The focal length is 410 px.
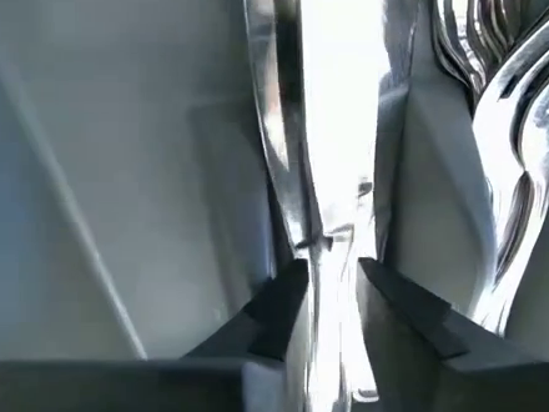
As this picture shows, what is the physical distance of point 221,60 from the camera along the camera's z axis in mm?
101

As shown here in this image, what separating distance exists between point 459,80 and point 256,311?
75 mm

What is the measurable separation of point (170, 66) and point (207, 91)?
0.011 m

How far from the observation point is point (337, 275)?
127 mm

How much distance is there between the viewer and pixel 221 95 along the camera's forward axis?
10.7 centimetres

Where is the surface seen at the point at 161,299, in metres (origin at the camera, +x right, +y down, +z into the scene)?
(-0.040, 0.033, 0.147)

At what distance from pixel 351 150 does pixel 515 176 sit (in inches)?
1.95

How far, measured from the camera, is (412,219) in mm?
115

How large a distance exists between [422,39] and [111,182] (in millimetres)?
90

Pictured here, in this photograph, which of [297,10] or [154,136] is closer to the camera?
[297,10]

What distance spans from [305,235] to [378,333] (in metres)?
0.045

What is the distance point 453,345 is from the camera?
0.195 ft

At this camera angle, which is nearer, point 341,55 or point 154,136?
point 341,55

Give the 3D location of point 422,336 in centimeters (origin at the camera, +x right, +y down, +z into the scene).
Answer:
(2.4, 2.1, 6.4)

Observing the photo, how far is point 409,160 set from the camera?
10.6 centimetres

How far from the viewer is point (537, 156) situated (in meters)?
0.104

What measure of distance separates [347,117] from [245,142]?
0.031 metres

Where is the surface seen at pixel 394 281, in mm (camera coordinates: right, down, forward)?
(26, 16, 86)

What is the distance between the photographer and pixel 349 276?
0.127 meters

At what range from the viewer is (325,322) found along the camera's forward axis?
0.139 meters
